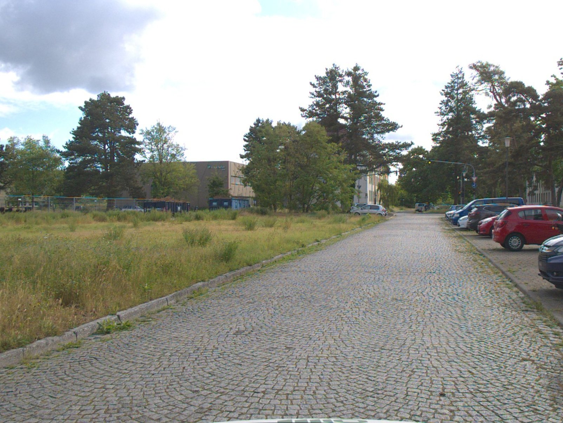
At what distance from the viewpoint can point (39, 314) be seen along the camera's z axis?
715 cm

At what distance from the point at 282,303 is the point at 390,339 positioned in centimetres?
279

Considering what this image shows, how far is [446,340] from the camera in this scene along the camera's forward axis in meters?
6.63

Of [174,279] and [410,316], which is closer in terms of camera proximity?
[410,316]

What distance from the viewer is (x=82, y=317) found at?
7.67 meters

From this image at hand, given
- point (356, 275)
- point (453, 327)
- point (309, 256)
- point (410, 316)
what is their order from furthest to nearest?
point (309, 256) → point (356, 275) → point (410, 316) → point (453, 327)

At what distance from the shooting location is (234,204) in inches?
2290

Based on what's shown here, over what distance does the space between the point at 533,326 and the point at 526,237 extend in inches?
499

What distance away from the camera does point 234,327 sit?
24.3ft

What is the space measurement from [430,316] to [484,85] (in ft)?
238

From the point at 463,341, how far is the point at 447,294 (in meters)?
3.26

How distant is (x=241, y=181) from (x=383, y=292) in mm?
55341

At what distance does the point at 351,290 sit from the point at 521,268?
6045 mm

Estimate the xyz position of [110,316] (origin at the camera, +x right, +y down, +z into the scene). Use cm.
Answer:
(-238, 139, 796)

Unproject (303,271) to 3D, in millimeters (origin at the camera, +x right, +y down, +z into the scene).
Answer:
(526, 1356, 13532)

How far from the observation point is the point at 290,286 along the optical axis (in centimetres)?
1082

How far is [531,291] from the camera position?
1038 centimetres

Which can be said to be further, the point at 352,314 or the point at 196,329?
the point at 352,314

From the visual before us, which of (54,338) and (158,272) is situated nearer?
(54,338)

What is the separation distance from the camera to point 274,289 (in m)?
10.4

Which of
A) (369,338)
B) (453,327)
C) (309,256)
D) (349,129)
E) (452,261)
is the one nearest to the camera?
(369,338)

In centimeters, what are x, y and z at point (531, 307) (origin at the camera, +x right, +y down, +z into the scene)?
(393, 144, 887)

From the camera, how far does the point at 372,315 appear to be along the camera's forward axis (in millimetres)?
8007
